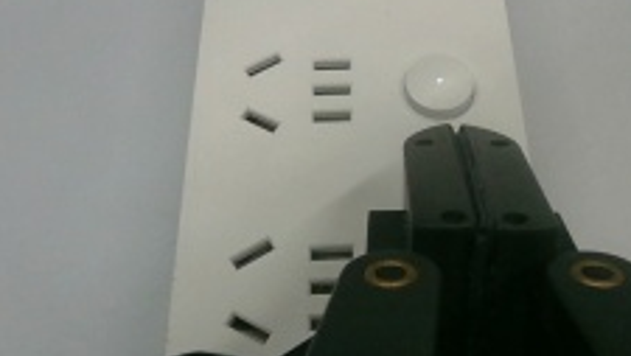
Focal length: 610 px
Who is nearer to the camera, the spot at pixel (x=194, y=225) or the spot at pixel (x=576, y=138)?
the spot at pixel (x=194, y=225)
How far does the camera sit from the sockets at (x=301, y=85)?
128mm
Need to know if the spot at pixel (x=584, y=284) is further from the camera than the spot at pixel (x=301, y=40).
no
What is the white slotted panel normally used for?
It is used for plugging in electrical devices to give them power.
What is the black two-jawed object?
Gripper
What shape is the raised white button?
The button is round.
